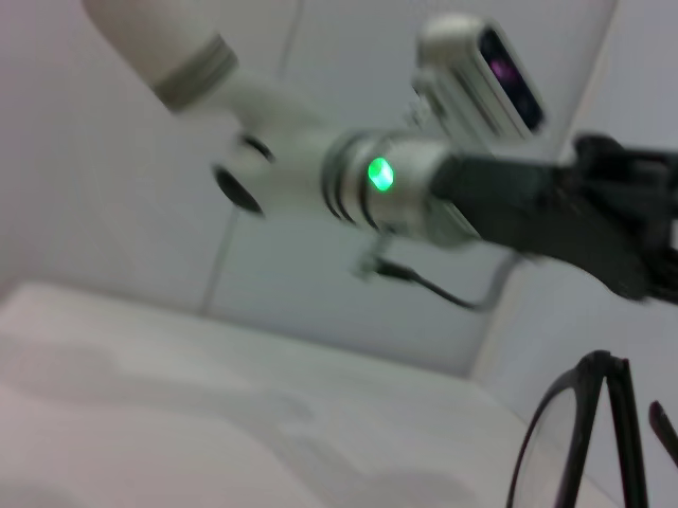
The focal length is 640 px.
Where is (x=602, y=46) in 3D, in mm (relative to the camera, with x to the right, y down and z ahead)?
(285, -234, 721)

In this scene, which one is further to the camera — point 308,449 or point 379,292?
point 379,292

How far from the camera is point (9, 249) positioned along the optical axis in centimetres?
62.4

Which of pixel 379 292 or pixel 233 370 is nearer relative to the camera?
pixel 233 370

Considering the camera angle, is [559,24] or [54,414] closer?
[54,414]

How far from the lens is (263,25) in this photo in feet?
2.077

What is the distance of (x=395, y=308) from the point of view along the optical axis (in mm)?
755

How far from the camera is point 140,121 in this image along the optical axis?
631 millimetres

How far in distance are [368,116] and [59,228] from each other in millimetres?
332

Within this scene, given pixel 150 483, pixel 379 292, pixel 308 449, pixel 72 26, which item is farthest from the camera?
pixel 379 292

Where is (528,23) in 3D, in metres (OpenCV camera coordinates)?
(0.197, -0.252, 0.702)

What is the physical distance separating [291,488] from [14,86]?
449 millimetres

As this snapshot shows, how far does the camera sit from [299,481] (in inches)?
16.30

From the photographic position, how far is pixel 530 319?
0.709m

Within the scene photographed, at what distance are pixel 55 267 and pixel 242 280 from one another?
0.605ft

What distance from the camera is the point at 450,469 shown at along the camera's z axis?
0.512m

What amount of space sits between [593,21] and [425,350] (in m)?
0.422

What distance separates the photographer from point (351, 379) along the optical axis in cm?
63.7

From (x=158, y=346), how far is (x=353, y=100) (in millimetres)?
319

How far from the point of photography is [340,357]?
69.4 cm

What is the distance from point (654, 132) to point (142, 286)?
0.533 meters

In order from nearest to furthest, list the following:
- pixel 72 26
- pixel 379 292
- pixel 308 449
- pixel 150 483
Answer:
pixel 150 483
pixel 308 449
pixel 72 26
pixel 379 292

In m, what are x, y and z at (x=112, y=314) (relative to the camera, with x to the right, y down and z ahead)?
(-0.213, 0.054, 0.588)
